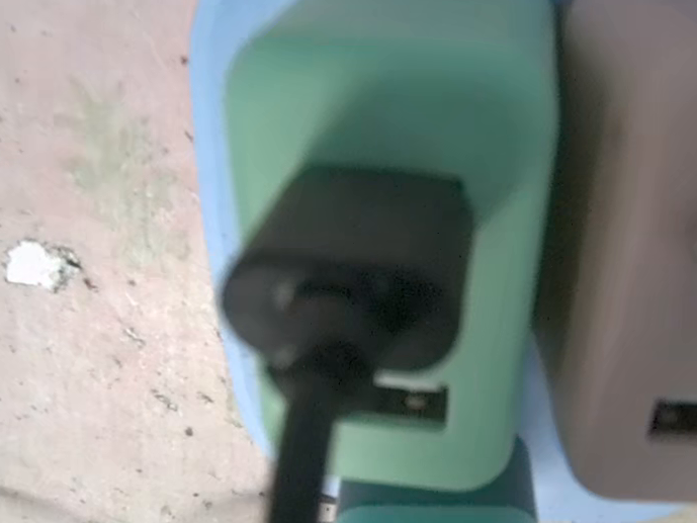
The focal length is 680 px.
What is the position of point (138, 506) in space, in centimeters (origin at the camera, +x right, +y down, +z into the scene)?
(-5.6, 6.2, 18.2)

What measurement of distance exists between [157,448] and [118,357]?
0.083ft

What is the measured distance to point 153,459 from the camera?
0.174 metres

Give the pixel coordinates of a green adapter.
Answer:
(384, 126)

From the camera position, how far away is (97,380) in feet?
0.545

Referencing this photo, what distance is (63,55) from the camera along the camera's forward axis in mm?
137

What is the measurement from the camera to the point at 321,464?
46 millimetres

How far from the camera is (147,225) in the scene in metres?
0.147

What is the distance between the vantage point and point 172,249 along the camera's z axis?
0.488ft

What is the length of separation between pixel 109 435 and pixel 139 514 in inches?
1.00

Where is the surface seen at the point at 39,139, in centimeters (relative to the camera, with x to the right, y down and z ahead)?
(-5.8, -2.0, 14.4)

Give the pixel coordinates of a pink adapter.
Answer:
(666, 164)

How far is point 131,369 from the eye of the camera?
163 millimetres

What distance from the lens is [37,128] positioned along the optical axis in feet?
0.470

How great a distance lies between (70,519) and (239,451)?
58 mm
